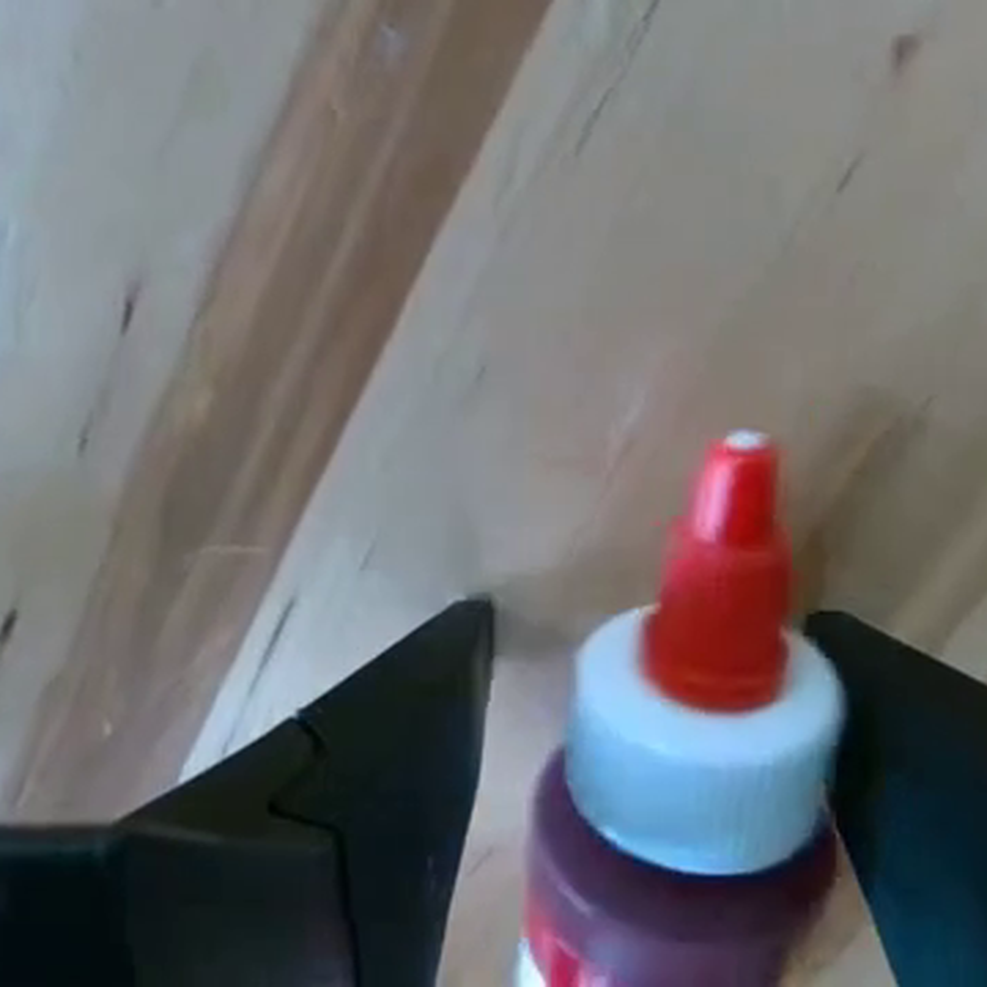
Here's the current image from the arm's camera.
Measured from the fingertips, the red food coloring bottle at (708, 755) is three centimetres away.
